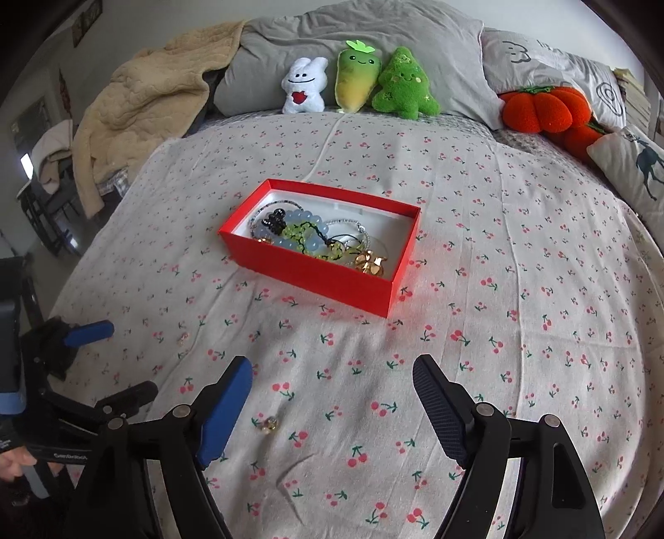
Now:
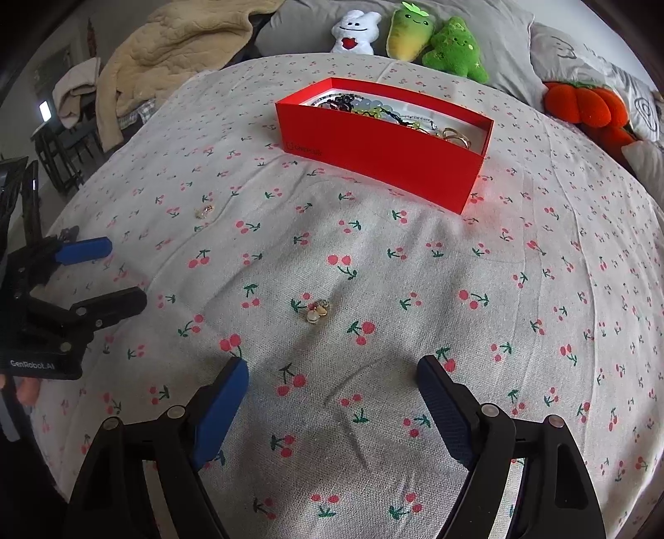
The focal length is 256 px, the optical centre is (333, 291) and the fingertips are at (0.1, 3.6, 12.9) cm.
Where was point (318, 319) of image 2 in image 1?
[270, 431]
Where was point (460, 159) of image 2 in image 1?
[374, 285]
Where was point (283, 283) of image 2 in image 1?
[245, 406]
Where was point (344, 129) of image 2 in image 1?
[276, 260]
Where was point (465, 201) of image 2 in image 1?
[387, 307]
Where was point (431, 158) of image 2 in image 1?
[349, 284]
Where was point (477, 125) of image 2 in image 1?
[406, 213]
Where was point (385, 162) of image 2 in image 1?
[315, 284]
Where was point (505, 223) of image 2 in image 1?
[430, 318]
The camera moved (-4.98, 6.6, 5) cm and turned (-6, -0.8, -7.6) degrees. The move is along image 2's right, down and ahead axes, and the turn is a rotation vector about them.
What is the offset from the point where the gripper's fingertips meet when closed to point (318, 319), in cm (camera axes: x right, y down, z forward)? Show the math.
Match in image 1: (270, 431)
Lens distortion: too large to triangulate
Depth by eye ≈ 12.8 cm
Right of the camera = (x - centre x) × depth / focal length = (318 - 333) × 12.8 / 256 = -0.8 cm
Down from the camera = (y - centre y) × depth / focal length = (319 - 291) × 12.8 / 256 = 1.4 cm
From the fingertips = (right, down, depth) - fingertips = (-0.8, 1.4, 12.8) - (0.1, 3.6, 12.9) = (-0.9, -2.2, -0.1) cm
Between the fingers? no
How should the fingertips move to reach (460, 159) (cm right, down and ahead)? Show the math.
Match in image 1: (374, 285)
Lens distortion: too large to triangulate
Depth by eye ≈ 13.7 cm
Right of the camera ≈ 8.4 cm
Down from the camera ≈ -8.7 cm
From the fingertips = (right, down, depth) - fingertips = (8.4, -8.7, 13.7) - (0.1, 3.6, 12.9) = (8.3, -12.3, 0.8) cm
Between the fingers? no
